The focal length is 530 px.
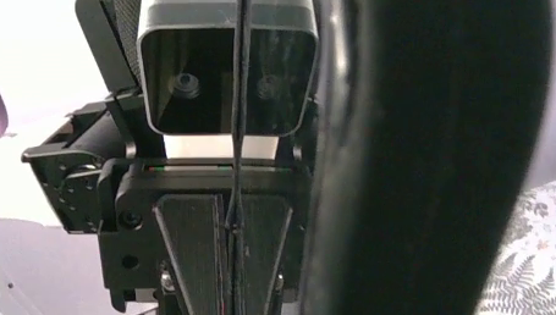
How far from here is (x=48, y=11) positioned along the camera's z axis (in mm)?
644

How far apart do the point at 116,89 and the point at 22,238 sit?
62.3cm

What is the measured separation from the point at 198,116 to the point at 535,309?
56.6 cm

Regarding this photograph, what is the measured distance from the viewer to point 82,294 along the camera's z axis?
0.825m

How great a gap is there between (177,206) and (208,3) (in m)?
0.062

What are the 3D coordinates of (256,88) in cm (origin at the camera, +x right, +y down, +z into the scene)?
(-0.7, -2.0, 15.6)

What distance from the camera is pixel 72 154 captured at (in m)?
0.265

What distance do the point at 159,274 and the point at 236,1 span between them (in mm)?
103

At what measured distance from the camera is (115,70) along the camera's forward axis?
0.248 meters

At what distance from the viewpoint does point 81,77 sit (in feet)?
2.240

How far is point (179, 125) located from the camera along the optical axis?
0.169 m

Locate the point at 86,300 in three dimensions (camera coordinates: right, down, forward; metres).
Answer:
(-0.321, 0.240, 0.832)

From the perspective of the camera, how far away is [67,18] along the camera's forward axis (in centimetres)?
65.1

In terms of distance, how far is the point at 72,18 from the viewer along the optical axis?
651mm

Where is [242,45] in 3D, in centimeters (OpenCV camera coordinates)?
(-1.0, -3.0, 14.4)

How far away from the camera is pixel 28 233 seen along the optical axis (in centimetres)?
76.7

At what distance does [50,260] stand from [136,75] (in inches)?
25.73
